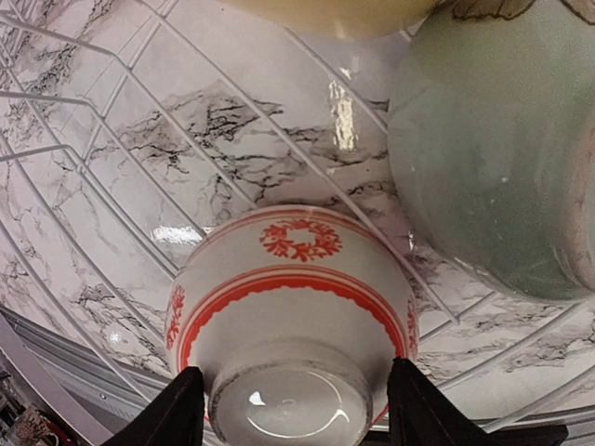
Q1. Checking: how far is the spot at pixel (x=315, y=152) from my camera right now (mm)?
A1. 143 millimeters

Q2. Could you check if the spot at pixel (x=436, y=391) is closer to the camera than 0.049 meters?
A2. No

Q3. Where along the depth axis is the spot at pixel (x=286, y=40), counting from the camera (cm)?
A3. 12.7 centimeters

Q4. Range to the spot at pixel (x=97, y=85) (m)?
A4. 0.161 meters

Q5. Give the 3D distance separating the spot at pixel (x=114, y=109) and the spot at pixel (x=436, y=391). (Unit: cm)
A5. 20.4 centimeters

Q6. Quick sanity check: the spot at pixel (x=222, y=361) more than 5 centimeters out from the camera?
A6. Yes

